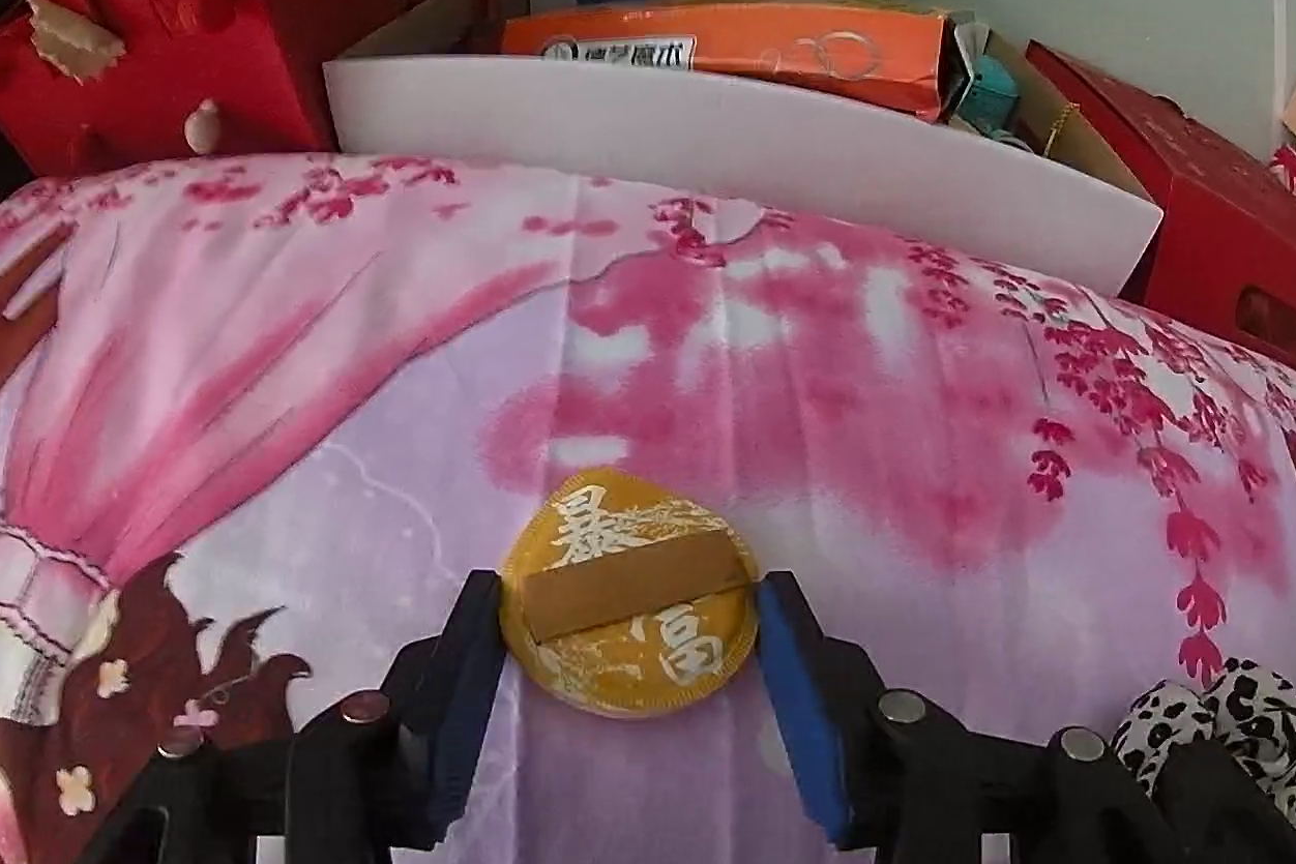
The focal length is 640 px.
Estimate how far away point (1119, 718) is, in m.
0.11
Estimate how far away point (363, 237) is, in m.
0.21
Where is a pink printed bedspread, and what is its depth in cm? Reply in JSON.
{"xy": [422, 377], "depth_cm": 16.7}
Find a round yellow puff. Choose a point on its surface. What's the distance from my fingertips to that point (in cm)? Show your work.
Where the fingertips would meet: at (624, 591), depth ≈ 13.1 cm
Round yellow puff: at (629, 599), depth ≈ 11.5 cm
Forward = object depth − fingertip depth = 11.5 − 13.1 = -1.6 cm
Right of the fingertips ≈ 0.1 cm
Down from the fingertips ≈ -0.3 cm
Straight-line distance = √(forward² + right² + down²) = √((-1.6)² + 0.1² + (-0.3)²) = 1.6 cm
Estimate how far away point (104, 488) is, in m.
0.14
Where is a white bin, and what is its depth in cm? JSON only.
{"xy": [733, 149], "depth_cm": 24.2}
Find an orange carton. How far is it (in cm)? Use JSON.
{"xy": [733, 40], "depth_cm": 23.8}
